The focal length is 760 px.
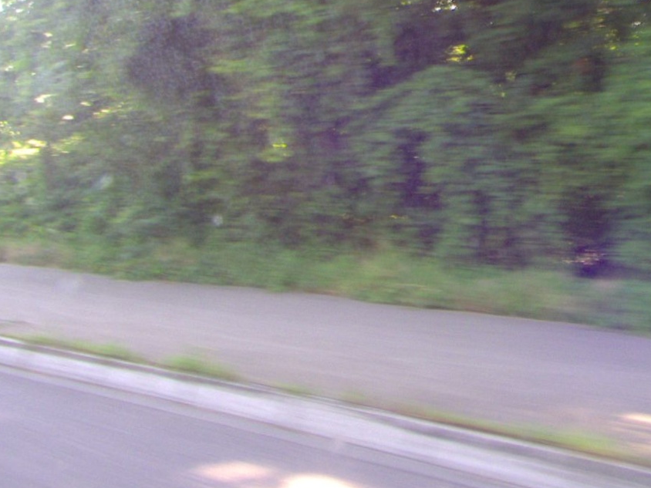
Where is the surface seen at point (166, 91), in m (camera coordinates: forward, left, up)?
(11.02, 2.19, 2.08)

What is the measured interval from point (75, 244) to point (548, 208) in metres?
7.97

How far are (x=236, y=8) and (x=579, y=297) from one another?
5.43 metres

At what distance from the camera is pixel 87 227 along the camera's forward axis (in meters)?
13.7

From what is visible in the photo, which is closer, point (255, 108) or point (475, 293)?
point (475, 293)

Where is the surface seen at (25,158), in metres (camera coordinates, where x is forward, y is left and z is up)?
(16.54, 6.01, 1.72)

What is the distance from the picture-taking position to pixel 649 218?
7.74 m

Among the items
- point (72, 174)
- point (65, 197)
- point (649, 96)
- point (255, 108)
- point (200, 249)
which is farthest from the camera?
point (72, 174)

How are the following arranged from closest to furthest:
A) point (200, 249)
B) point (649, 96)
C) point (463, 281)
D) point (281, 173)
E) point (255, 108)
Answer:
point (649, 96) < point (463, 281) < point (255, 108) < point (281, 173) < point (200, 249)

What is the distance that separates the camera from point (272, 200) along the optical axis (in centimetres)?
1065

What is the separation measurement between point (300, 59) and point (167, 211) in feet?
13.1

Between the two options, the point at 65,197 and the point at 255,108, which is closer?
the point at 255,108

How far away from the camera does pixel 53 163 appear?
14.7 meters

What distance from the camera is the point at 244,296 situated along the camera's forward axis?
9095 millimetres

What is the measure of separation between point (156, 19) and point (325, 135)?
3036 millimetres

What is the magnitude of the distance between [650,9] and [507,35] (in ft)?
6.27

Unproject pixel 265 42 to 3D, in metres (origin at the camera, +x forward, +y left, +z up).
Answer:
(9.51, 0.73, 2.43)

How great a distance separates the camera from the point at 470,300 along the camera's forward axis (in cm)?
787

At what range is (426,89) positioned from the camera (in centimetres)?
912

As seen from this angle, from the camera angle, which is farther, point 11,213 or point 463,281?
point 11,213

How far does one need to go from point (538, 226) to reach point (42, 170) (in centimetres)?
965

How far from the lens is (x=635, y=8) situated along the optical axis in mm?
7964

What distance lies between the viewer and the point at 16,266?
12.9 meters
